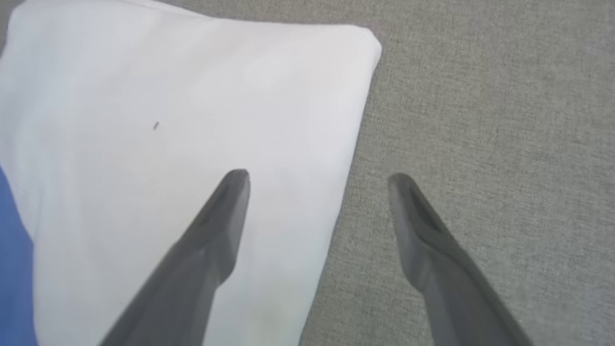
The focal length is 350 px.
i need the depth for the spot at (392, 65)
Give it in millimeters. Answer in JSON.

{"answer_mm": 182}

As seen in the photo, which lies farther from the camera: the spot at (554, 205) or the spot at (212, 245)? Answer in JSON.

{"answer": "spot at (554, 205)"}

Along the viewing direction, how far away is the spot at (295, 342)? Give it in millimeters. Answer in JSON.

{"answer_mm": 156}

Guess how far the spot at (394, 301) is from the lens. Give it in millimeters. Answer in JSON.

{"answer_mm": 159}

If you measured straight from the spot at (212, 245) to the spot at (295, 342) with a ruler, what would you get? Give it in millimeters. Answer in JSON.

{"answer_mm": 95}

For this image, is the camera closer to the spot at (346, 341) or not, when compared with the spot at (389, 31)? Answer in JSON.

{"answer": true}

